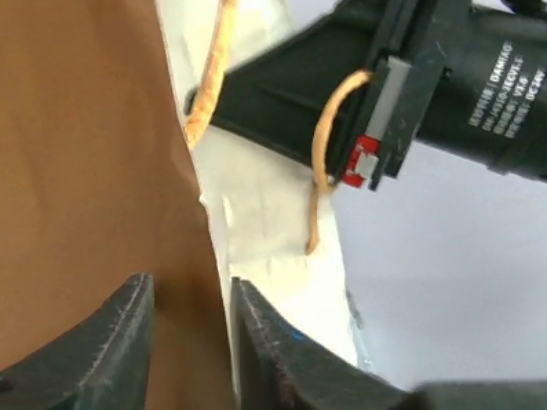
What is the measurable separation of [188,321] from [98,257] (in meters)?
0.035

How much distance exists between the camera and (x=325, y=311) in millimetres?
252

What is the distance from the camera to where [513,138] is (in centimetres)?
20.8

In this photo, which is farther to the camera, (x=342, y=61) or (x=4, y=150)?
(x=342, y=61)

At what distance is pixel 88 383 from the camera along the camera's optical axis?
72mm

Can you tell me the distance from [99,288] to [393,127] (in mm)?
120

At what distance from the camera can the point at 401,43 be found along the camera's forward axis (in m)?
0.206

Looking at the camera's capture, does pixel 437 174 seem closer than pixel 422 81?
No

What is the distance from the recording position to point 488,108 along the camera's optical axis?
0.205 metres

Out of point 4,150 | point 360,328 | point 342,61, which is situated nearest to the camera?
point 4,150

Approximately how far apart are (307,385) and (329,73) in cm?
16.9

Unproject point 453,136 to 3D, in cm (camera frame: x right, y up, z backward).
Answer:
(6.7, 2.5, -21.5)

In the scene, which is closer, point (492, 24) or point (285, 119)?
point (492, 24)

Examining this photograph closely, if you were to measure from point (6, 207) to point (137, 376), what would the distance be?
0.092 meters

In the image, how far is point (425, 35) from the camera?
195 millimetres

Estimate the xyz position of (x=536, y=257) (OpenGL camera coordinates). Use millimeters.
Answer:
(279, -58, -619)

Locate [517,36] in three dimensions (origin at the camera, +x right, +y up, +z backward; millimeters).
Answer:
(84, 58, -202)

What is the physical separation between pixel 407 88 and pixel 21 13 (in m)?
0.134

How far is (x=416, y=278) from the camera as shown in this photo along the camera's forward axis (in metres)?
0.695

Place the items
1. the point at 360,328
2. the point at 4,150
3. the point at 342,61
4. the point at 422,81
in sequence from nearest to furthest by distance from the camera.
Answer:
the point at 4,150, the point at 422,81, the point at 342,61, the point at 360,328

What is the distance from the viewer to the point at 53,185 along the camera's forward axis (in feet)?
0.534

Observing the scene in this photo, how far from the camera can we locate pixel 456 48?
201 millimetres

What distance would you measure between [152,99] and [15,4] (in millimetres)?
63
